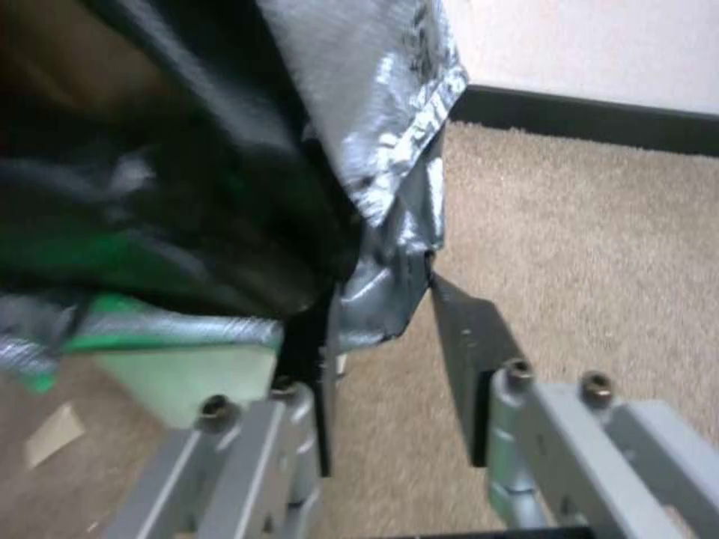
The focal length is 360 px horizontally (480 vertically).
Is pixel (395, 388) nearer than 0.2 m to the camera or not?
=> No.
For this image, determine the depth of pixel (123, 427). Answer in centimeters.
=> 37.0 cm from the camera.
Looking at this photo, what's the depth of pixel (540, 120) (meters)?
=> The camera is 0.611 m from pixel (540, 120).
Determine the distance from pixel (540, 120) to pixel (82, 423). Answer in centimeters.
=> Best guess: 70.6 cm.
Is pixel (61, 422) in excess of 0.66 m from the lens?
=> No.
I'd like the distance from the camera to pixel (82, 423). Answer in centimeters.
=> I'd say 37.0 cm.
